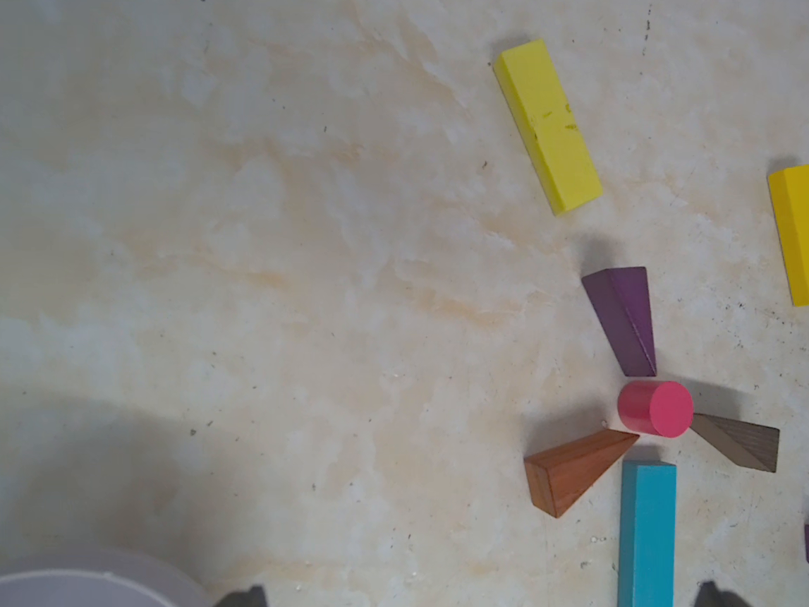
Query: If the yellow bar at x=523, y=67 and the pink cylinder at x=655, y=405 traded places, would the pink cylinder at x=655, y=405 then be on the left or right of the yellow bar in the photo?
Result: left
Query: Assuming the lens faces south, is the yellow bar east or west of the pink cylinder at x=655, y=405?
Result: east
